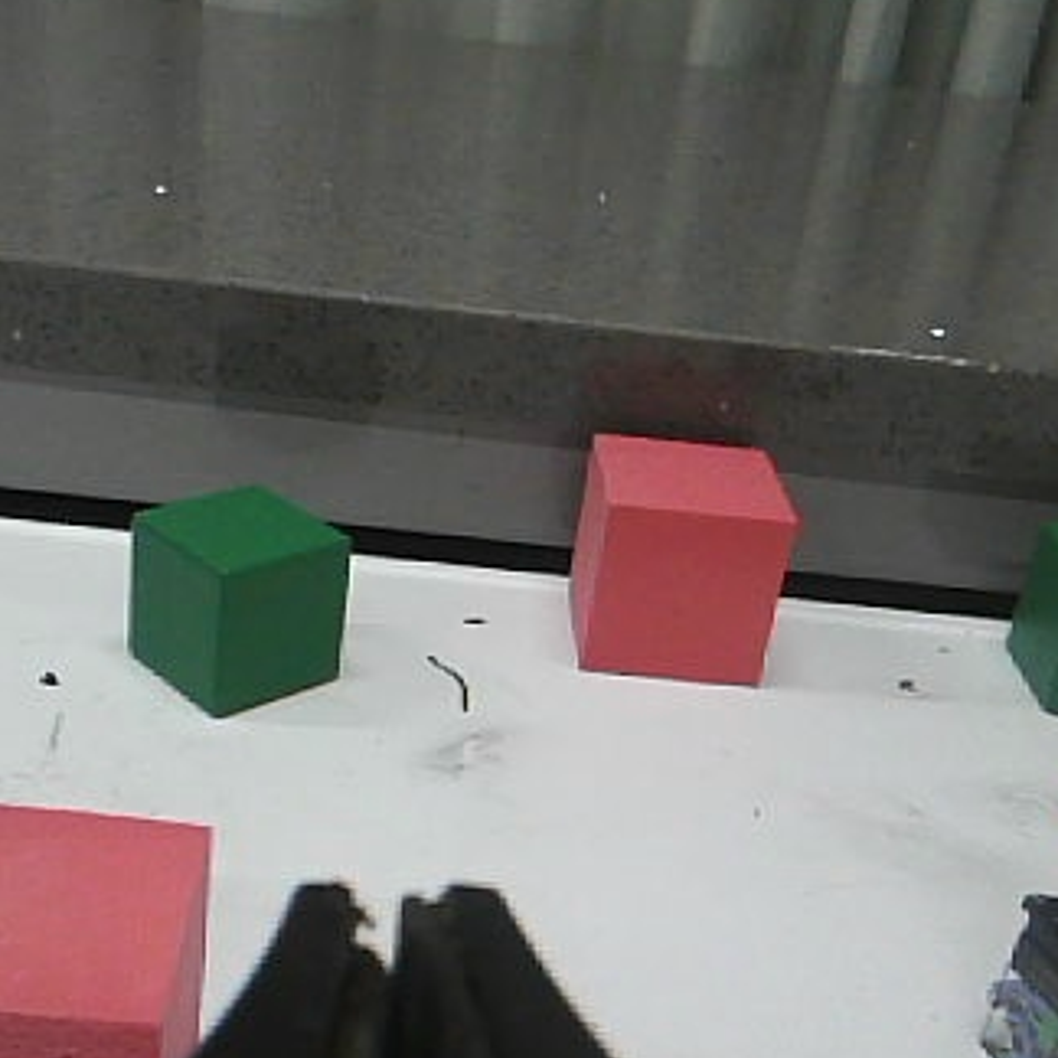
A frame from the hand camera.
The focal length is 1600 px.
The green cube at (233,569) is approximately 0.064 meters in width.
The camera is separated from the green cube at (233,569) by 0.454 meters.
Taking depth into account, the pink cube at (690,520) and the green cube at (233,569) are 0.144 meters apart.
